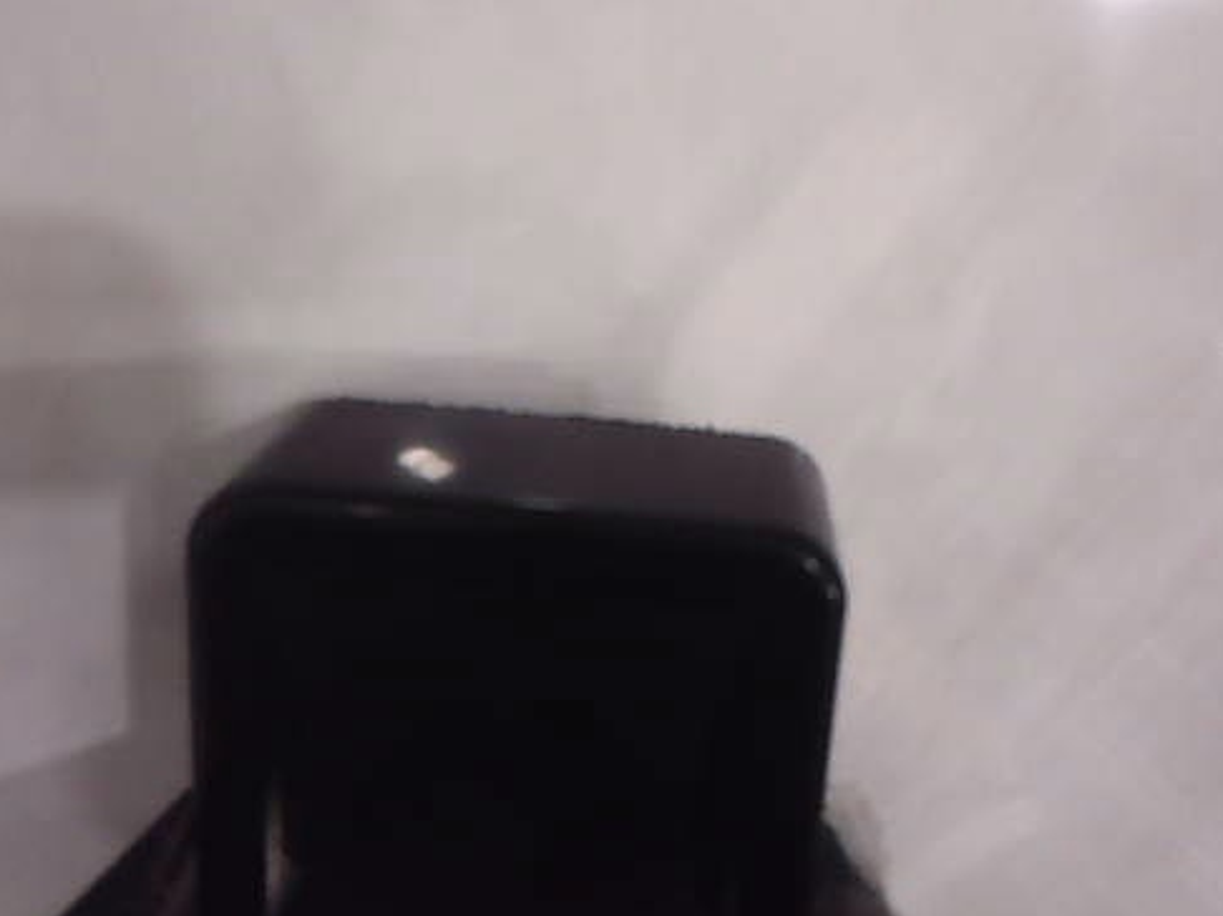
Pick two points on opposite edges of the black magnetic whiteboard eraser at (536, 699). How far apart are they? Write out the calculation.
Physical span ~ 5.3 cm
Endpoints: (192, 699), (834, 699)
Span in pixels = 834 - 192 = 642 px
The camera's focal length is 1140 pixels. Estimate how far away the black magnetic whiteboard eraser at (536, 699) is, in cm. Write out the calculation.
Depth = focal length * physical span / span in pixels = 1140 * 5.3 / 642 = 9.4 cm
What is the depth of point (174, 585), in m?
0.12
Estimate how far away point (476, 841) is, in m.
0.10
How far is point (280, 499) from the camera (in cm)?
9.2
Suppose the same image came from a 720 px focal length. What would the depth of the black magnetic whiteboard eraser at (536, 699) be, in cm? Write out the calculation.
Depth = focal length * physical span / span in pixels = 720 * 5.3 / 642 = 5.9 cm
